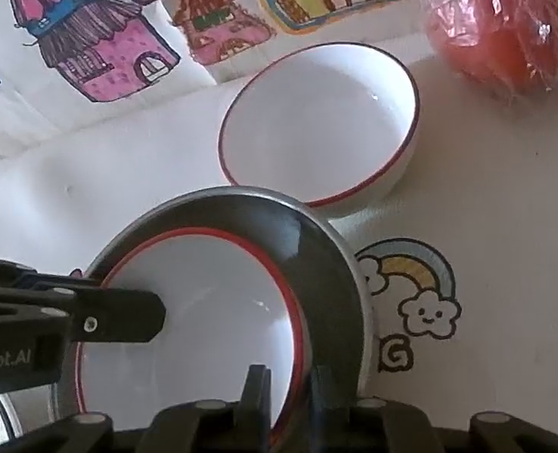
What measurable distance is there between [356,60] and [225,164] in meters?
0.076

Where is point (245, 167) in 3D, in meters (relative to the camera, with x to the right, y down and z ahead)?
(-0.015, -0.026, 0.247)

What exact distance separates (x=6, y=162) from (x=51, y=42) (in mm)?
121

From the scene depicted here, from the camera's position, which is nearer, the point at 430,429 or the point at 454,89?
the point at 430,429

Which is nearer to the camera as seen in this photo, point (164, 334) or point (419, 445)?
point (419, 445)

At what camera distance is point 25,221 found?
331 millimetres

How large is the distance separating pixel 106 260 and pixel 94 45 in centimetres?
15.8

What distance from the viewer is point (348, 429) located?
97 mm

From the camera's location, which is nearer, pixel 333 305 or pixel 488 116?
pixel 333 305

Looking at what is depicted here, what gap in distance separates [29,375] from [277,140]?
0.570 feet

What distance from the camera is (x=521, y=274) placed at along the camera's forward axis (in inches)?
7.85

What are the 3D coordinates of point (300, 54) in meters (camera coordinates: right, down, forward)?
(0.010, -0.080, 0.254)

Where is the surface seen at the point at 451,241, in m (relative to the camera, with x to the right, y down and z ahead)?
(0.069, 0.006, 0.217)

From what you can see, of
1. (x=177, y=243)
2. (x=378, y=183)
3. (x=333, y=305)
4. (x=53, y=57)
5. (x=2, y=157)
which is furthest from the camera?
(x=2, y=157)

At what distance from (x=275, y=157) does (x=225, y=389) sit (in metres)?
0.130

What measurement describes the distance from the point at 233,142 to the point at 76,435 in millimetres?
180

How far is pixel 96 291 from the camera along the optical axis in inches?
6.66

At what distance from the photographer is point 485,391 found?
0.184m

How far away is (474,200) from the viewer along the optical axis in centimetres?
22.2

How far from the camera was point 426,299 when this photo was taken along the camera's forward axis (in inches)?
8.28

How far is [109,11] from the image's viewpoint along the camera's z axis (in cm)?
27.2

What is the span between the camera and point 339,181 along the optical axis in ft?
0.807

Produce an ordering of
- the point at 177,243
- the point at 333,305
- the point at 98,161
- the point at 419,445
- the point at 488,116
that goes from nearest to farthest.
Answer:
1. the point at 419,445
2. the point at 333,305
3. the point at 177,243
4. the point at 488,116
5. the point at 98,161
